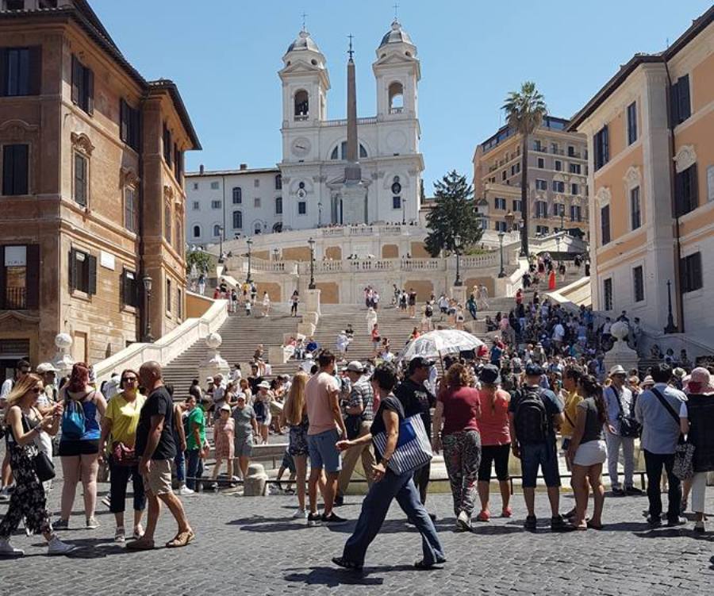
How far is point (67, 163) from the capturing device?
29.1m

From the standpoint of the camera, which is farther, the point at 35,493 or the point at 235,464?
the point at 235,464

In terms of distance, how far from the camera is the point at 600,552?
8.36m

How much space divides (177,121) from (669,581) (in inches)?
1386

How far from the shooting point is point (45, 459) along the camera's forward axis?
28.7 feet

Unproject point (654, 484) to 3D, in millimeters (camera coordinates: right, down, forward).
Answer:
(3039, 1907, 9906)

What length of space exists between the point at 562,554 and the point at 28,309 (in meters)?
22.8

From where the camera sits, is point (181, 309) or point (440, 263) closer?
point (181, 309)

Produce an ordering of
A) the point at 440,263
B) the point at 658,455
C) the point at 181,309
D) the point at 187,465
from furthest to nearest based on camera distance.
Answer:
the point at 440,263 → the point at 181,309 → the point at 187,465 → the point at 658,455

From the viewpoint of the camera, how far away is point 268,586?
23.4 feet

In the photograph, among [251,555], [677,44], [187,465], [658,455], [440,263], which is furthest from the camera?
[440,263]

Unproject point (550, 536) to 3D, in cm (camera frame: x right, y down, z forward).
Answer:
(186, 229, 927)

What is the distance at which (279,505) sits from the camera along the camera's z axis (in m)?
12.1

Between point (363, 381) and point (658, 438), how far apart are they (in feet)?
12.4

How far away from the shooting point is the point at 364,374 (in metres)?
13.0

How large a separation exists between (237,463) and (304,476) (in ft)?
18.2

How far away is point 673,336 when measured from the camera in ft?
101

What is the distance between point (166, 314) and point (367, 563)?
29.7 m

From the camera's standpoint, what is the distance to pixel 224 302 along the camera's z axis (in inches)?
1617

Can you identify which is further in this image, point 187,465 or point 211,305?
point 211,305

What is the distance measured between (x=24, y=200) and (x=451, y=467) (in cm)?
2219

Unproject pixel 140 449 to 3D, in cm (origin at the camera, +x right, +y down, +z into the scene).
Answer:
(-195, 137, 873)

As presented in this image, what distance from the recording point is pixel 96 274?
3083 cm
